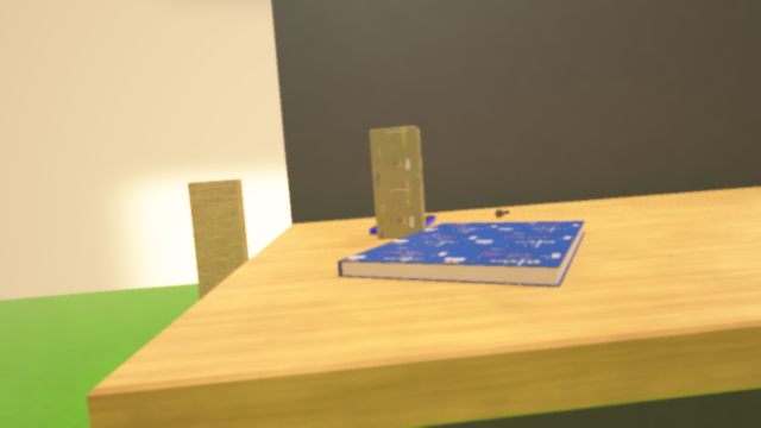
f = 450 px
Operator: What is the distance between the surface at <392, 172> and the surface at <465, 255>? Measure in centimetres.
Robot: 21.1
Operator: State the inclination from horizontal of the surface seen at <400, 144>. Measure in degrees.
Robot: 90
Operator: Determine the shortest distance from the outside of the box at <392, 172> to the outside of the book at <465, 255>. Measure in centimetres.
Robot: 1.2
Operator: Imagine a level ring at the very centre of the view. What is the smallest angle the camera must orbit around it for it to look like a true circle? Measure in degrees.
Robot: 85
